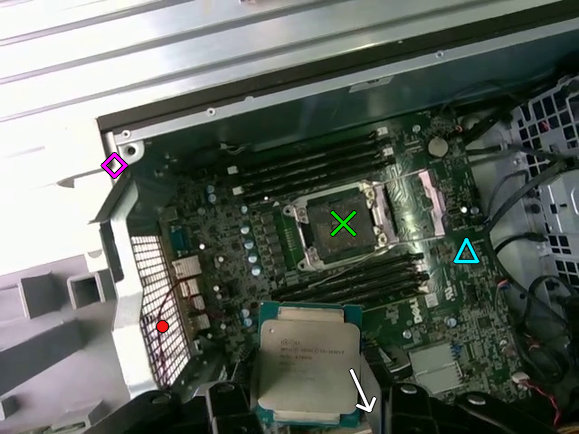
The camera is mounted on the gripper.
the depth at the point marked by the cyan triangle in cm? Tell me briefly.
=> Roughly 35.8 cm.
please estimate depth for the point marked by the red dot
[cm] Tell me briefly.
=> Looks like 26.4 cm.
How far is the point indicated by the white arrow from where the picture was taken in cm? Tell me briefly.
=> About 12.8 cm.
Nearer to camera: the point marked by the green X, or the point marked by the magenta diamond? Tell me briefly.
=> I'd say the point marked by the magenta diamond.
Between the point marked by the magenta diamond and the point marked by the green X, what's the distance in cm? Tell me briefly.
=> approx 21.6 cm
